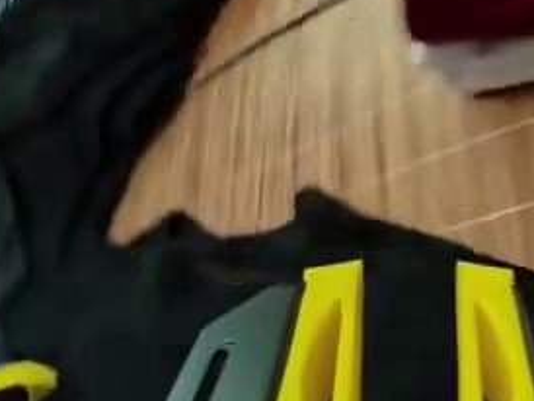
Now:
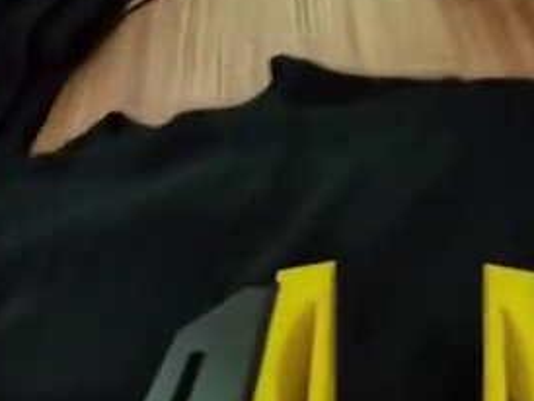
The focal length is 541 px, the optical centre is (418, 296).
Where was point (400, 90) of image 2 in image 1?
[411, 245]
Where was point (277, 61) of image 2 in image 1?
[300, 194]
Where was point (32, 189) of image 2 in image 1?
[108, 278]
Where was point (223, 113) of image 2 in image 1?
[257, 241]
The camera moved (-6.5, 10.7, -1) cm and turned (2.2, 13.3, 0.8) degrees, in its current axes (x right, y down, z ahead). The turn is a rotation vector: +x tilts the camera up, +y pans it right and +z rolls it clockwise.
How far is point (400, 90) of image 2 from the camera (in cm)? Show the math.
Same point in image 1: (411, 245)
Lens distortion: too large to triangulate
Estimated depth ≈ 31.4 cm
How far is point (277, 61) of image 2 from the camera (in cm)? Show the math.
Same point in image 1: (300, 194)
Lens distortion: too large to triangulate
Estimated depth ≈ 34.7 cm
